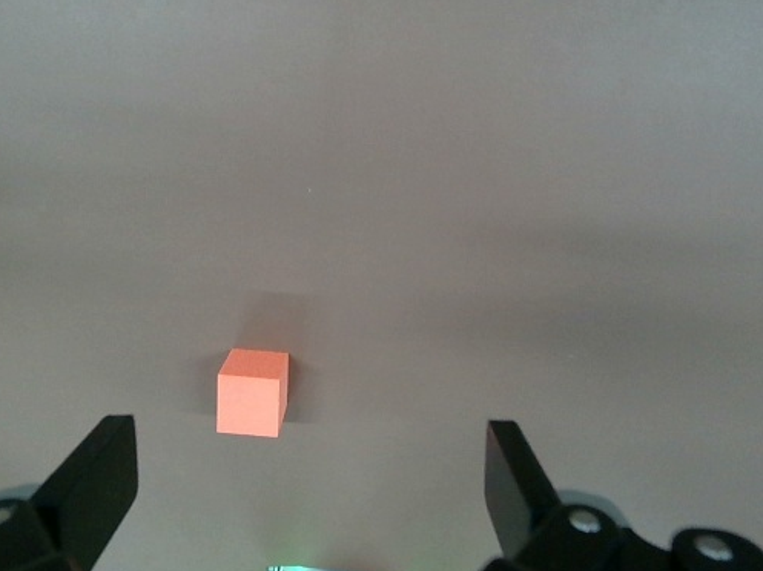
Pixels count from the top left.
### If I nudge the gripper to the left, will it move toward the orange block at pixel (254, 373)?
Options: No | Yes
Yes

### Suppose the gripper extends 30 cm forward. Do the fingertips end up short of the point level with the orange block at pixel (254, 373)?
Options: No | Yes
Yes

